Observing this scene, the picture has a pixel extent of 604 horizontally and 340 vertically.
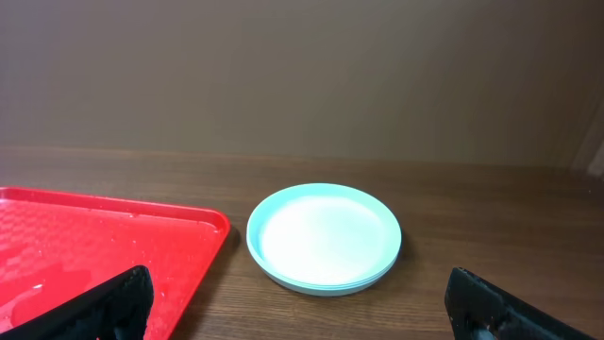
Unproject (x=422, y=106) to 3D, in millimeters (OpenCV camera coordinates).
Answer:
(228, -116, 566)

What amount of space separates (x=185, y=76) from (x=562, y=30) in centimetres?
65.0

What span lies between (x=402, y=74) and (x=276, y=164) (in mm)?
281

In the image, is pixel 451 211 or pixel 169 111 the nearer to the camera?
pixel 451 211

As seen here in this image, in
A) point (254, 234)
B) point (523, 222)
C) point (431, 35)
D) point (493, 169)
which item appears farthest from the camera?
point (493, 169)

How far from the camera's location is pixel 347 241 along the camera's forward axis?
0.380 m

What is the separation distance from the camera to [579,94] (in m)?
0.542

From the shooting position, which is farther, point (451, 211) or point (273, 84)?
point (273, 84)

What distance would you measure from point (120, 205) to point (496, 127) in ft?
2.161

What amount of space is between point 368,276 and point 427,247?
0.375ft

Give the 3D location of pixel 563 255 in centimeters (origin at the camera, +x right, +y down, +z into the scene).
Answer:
(32.9, 10.8, 37.7)

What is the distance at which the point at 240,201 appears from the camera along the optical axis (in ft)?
1.541

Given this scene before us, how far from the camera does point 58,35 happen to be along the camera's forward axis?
0.544 m

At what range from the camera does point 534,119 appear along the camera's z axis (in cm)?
56.5

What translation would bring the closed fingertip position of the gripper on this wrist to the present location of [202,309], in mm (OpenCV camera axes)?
(-94, 101, 200)

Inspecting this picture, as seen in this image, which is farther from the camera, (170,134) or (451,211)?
(170,134)

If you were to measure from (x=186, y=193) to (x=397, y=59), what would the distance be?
422mm

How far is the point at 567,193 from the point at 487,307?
23.78 inches

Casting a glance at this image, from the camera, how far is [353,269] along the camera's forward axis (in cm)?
34.0

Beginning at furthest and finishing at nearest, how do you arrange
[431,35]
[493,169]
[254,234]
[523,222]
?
[493,169] → [431,35] → [523,222] → [254,234]

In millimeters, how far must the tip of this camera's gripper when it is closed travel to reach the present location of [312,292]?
228

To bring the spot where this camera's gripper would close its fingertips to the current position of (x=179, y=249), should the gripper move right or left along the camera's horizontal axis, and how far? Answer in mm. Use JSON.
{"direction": "left", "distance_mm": 143}

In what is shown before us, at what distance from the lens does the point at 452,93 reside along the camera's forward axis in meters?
0.552

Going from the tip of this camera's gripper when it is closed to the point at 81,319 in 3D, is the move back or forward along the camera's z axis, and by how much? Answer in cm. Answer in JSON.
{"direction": "back", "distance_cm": 3.0}

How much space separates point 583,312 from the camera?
0.303 metres

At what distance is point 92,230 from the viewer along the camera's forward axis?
0.392 m

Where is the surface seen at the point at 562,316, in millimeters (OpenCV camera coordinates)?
(258, 145, 297)
